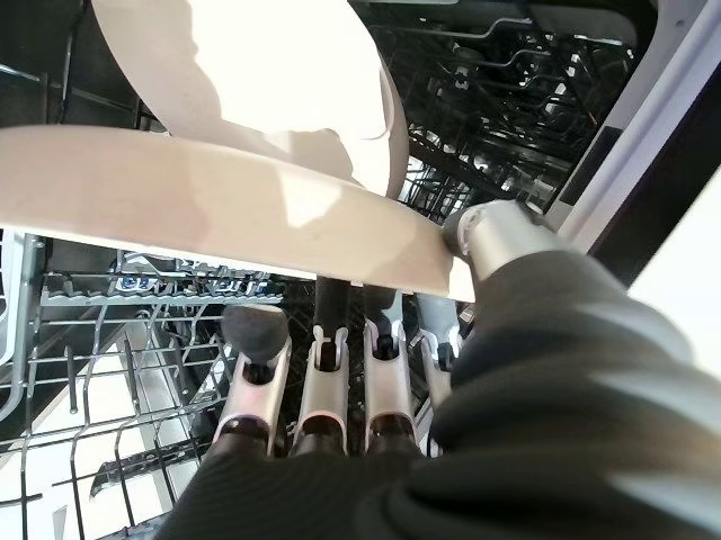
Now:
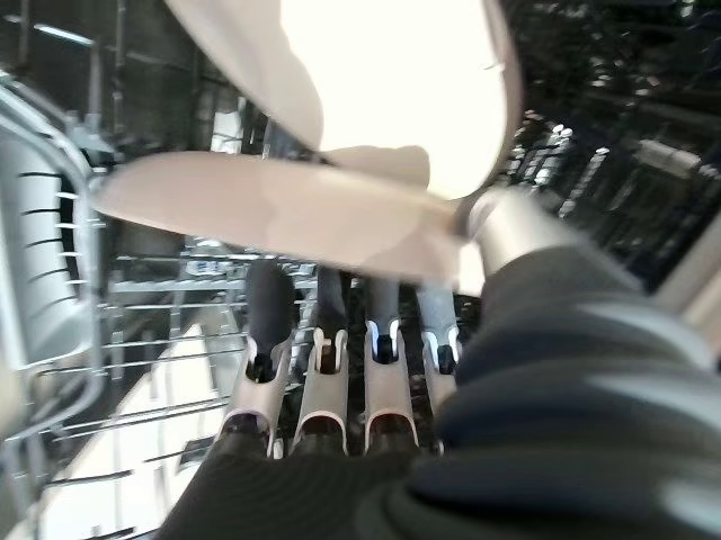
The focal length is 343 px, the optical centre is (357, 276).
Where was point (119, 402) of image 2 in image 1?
[33, 420]
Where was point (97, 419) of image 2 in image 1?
[6, 438]
